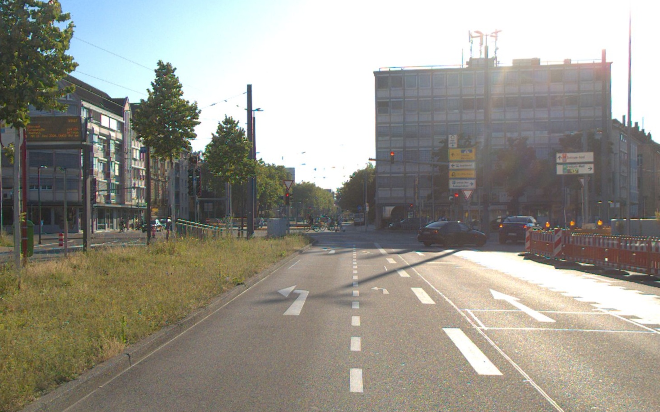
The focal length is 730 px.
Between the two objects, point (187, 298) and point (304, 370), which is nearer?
point (304, 370)

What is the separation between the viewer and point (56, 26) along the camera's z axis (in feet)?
39.2

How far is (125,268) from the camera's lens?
639 inches

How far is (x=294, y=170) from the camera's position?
5117 cm

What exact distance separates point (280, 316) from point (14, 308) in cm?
385

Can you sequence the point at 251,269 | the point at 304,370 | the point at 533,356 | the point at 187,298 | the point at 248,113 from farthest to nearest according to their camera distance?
the point at 248,113, the point at 251,269, the point at 187,298, the point at 533,356, the point at 304,370

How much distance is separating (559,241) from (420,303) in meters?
16.2

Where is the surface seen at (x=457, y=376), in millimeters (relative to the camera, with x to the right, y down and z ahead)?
(1276, 1631, 7318)

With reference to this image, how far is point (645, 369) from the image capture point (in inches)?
300

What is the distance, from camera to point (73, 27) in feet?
39.0

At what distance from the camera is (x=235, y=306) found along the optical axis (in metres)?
12.4

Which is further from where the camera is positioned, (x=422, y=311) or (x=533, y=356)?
(x=422, y=311)

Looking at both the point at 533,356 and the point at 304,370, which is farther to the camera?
the point at 533,356

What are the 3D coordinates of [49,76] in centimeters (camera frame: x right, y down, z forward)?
(-463, -204, 1188)

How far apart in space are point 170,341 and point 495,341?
4.07m

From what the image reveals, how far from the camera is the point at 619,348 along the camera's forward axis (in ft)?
29.1

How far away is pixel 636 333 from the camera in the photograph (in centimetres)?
1017

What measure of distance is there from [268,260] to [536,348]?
1466cm

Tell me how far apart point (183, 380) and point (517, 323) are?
583 cm

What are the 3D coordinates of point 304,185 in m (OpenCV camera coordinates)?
(-1.81, -1.38, 50.96)

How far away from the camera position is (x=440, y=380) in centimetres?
698

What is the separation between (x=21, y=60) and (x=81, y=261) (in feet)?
18.2

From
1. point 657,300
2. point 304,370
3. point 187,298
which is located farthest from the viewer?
point 657,300
